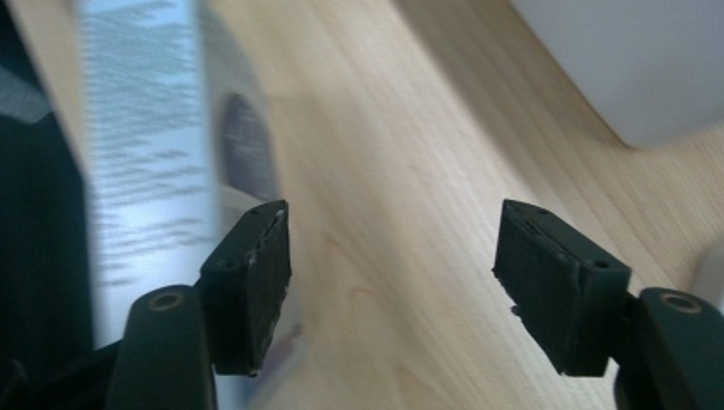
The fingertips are 7.6 cm off the work surface.
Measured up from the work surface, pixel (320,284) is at 0.0 cm.
